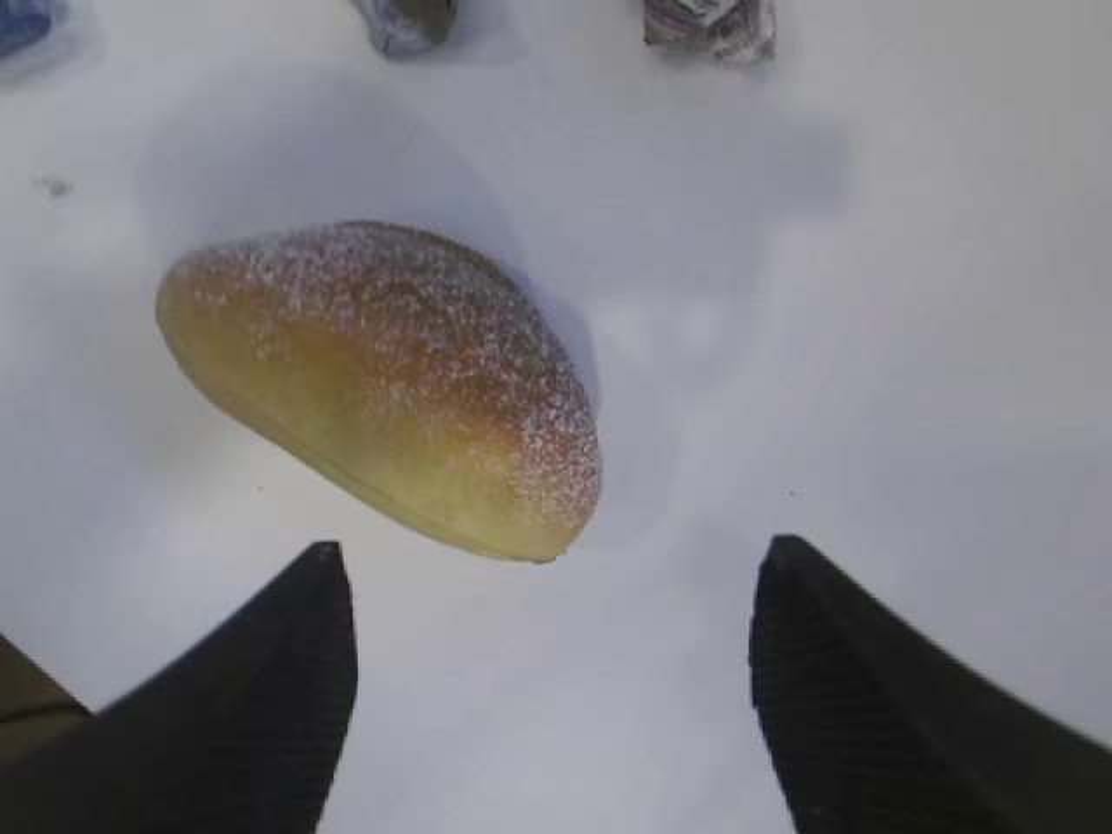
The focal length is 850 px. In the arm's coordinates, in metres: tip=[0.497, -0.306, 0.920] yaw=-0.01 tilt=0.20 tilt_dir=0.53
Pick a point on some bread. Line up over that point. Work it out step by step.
Bread: pixel (376, 348)
Spot straight below the gripper: (490, 405)
Error right in the image ~ -0.024 m
Error up in the image ~ 0.014 m
Image right, in the arm's axes = (cos(yaw), sin(yaw)) = (cos(-0.01), sin(-0.01)) = (1.000, -0.010)
Image up, in the arm's axes = (-sin(yaw), cos(yaw)) = (0.010, 1.000)
Move = error right * image right + error up * image up = -0.024 * (1.000, -0.010) + 0.014 * (0.010, 1.000) = (-0.024, 0.014) m
Goal = tip + move = (0.497, -0.306) + (-0.024, 0.014) = (0.473, -0.292) m
Distance to move = sqrt((-0.024)**2 + 0.014**2) = 0.028 m
Lined up to begin with (within 0.02 m)? 0.028 >= 0.02, so no
